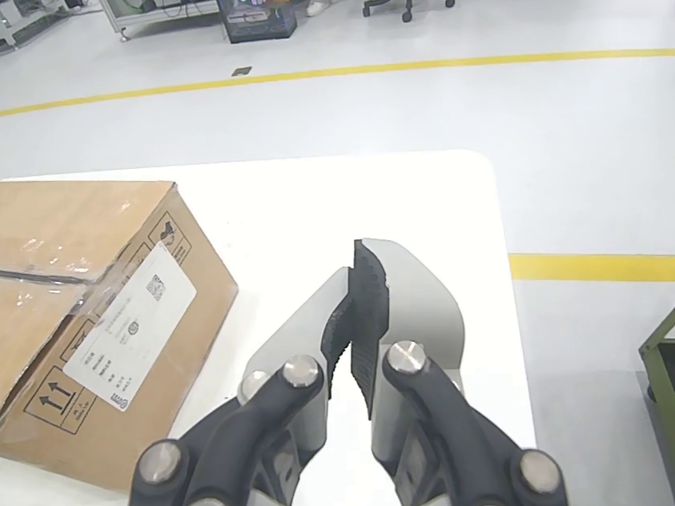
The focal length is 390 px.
Seen from the camera, the box at pixel (x=42, y=323) lies at a depth of 26.6 centimetres.
The longest visible dimension of the white label at pixel (x=118, y=353) is 12.5 centimetres.
